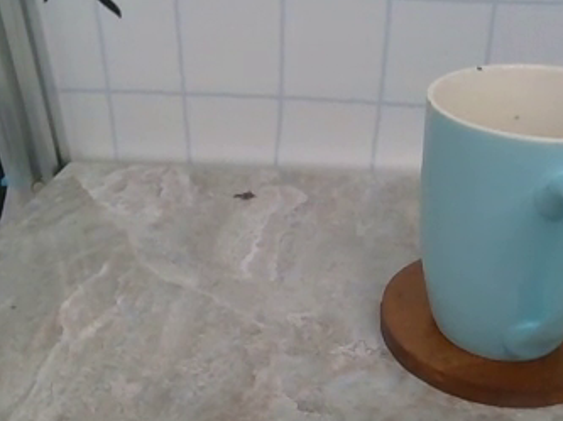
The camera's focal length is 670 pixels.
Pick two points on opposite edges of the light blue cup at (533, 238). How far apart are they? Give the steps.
Physical span ~ 12.2 cm
Endpoints: (524, 359), (547, 66)
Span in the image = sqrt((547 - 524)**2 + (359 - 66)**2) = 294 px
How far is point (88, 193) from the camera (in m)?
0.45
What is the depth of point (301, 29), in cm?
46.0
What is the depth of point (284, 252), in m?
0.38
